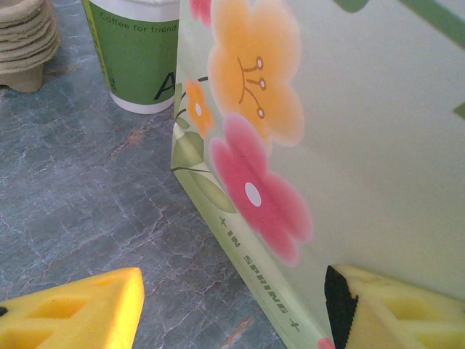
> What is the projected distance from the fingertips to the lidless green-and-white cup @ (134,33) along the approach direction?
13.4 cm
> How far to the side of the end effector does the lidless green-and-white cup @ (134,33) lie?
left by 6.4 cm
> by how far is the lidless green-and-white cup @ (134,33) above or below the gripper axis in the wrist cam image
up by 7.5 cm
